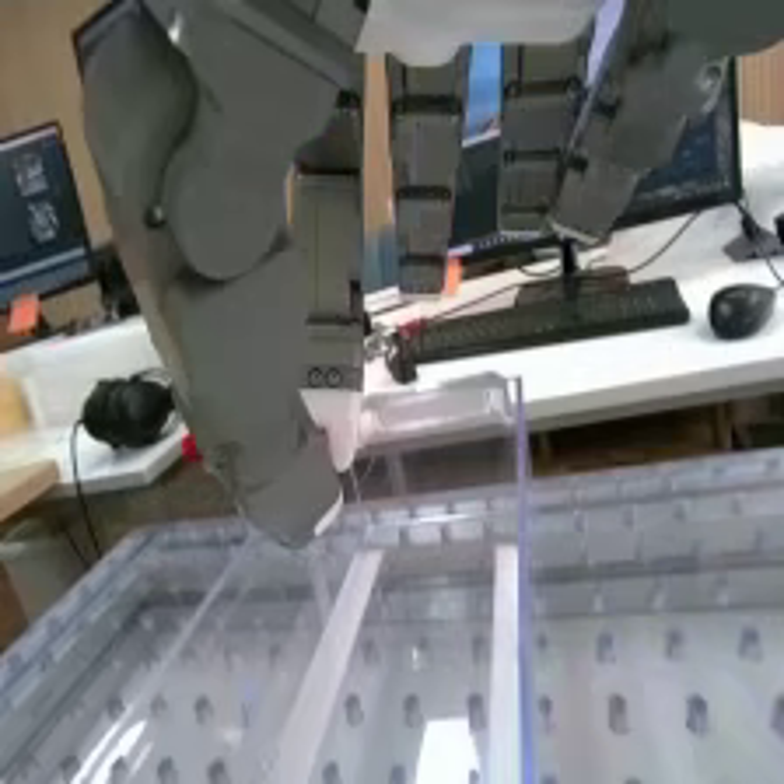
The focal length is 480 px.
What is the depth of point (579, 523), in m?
0.251
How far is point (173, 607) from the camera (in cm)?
29.5
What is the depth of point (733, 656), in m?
0.171
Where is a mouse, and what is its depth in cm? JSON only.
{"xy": [736, 313], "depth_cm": 54.9}
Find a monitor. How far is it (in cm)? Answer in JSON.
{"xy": [43, 243], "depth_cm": 118.6}
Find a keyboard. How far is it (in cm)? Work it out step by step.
Pixel: (656, 302)
Opposite edges: (409, 343), (679, 301)
Apparent size = √((679 − 409)² + (343 − 301)²) = 273 px
Real size ≈ 41.0 cm
Distance from the camera = focal length × real size / apparent size = 480 × 41.0 / 273 = 72.1 cm
